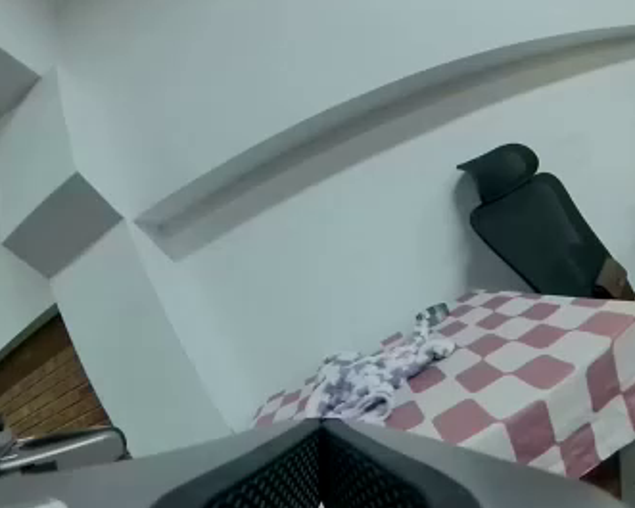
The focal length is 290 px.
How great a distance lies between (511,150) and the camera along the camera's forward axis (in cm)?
90.2

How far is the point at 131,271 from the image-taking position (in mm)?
805

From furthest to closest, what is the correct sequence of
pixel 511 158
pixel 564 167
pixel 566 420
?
1. pixel 564 167
2. pixel 511 158
3. pixel 566 420

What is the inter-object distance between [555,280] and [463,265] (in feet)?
1.019

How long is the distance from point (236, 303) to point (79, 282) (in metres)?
0.554

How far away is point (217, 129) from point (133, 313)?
0.631 m

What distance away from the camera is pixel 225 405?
0.799 meters

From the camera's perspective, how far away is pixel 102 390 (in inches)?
30.94

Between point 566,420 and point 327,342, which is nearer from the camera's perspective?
point 566,420

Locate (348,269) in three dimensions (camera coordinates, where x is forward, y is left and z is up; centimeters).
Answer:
(96.9, -10.4, -5.1)

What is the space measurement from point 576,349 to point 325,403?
18.01 inches

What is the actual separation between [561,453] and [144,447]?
1.110 metres

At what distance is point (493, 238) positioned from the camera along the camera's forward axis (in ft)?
2.558

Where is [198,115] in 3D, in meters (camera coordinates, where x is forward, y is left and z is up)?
(0.869, 0.384, 0.454)

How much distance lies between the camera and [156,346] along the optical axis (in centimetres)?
78.2

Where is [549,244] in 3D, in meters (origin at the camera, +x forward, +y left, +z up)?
(0.790, -0.750, 0.045)

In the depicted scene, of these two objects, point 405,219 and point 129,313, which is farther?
point 405,219

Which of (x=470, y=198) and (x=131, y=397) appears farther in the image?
(x=470, y=198)

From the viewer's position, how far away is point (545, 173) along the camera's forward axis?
0.921 m

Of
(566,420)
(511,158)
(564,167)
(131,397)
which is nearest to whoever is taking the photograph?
(566,420)

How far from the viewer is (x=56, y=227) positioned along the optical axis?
0.757 meters

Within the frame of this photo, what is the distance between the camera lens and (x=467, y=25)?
0.877 metres

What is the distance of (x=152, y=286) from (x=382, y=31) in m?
1.137
